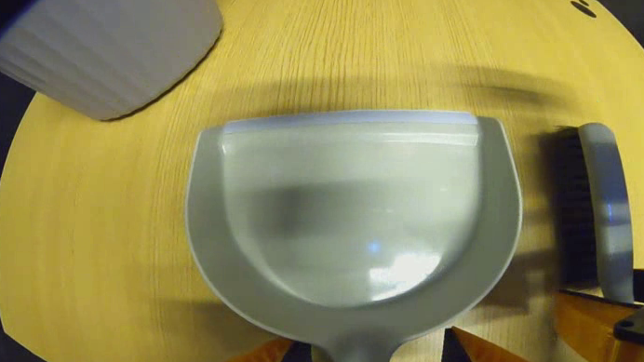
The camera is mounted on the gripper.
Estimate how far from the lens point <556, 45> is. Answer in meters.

Approximately 0.220 m.

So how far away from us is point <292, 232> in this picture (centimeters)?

Approximately 18.2 cm.

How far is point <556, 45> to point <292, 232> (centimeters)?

Approximately 34.4 cm.

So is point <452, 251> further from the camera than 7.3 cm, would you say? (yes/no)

Yes.

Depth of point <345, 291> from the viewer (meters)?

Approximately 0.165 m.

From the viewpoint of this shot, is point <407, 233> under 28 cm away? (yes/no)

Yes.

